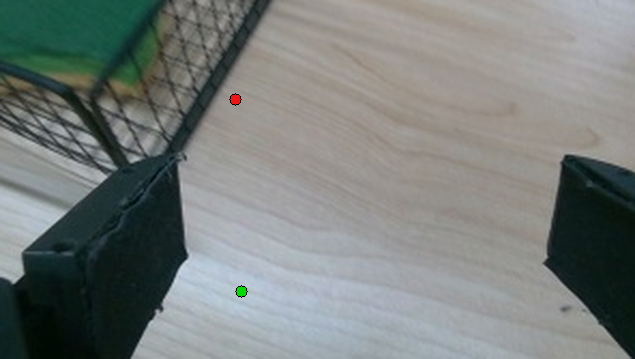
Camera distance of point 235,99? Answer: 224 mm
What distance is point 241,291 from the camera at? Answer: 187 mm
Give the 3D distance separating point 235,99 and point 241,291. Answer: 91 mm
